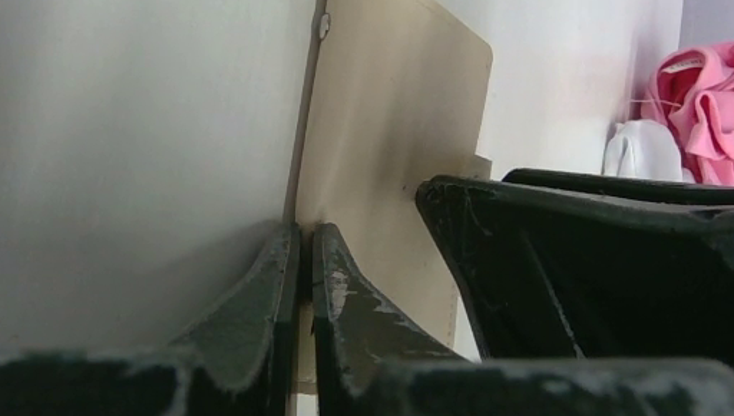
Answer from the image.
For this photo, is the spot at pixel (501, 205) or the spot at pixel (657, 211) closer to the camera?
Between the spot at pixel (501, 205) and the spot at pixel (657, 211), the one closer to the camera is the spot at pixel (657, 211).
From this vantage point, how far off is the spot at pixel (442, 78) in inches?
Measured from the camera, the spot at pixel (442, 78) is 7.0 in away.
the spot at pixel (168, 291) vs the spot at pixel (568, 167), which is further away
Seen from the camera, of the spot at pixel (168, 291) and the spot at pixel (568, 167) the further one is the spot at pixel (568, 167).
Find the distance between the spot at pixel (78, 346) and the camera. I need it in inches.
From the viewpoint of this photo, the spot at pixel (78, 346) is 4.2 in away.
